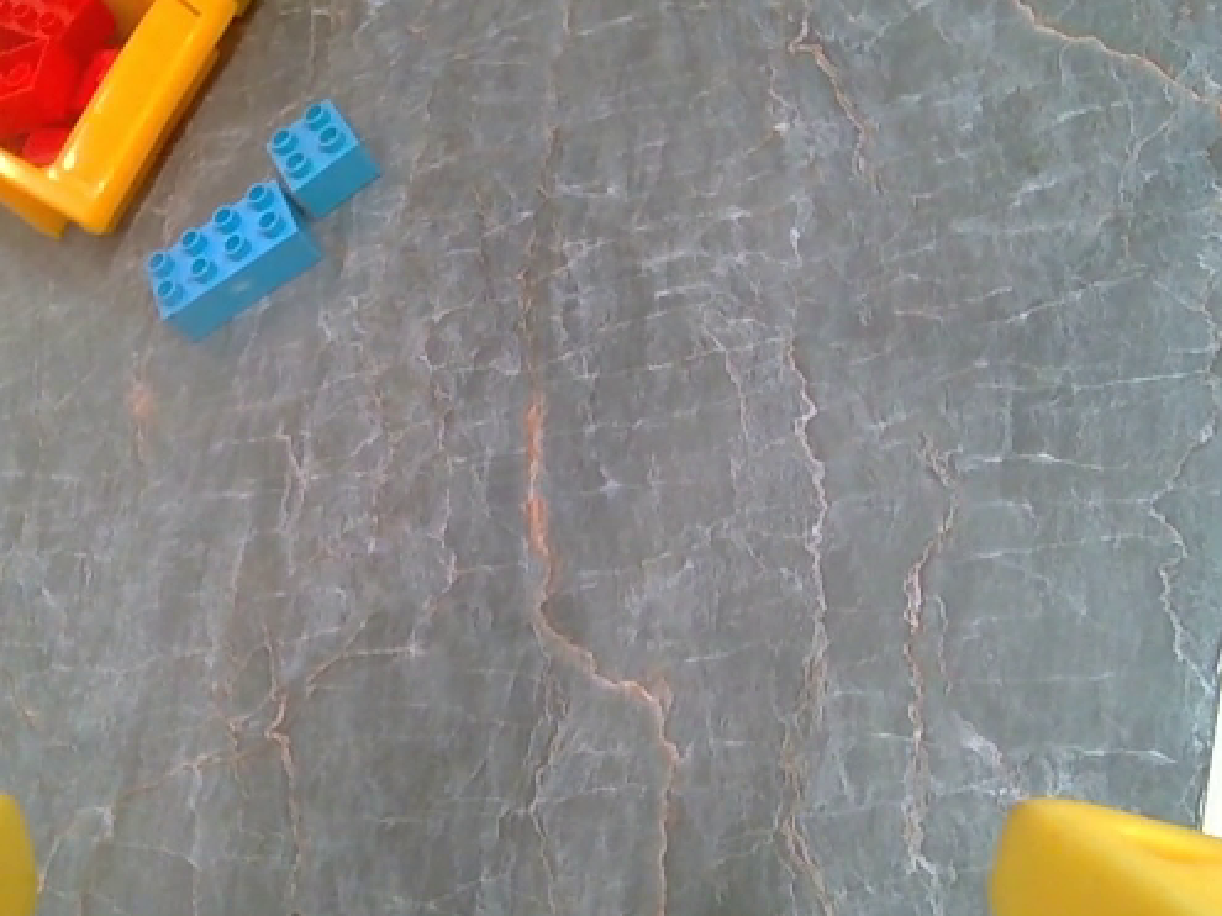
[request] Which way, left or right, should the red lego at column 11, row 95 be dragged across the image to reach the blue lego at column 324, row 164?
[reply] Right.
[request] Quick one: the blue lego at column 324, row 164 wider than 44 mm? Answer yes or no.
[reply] No.
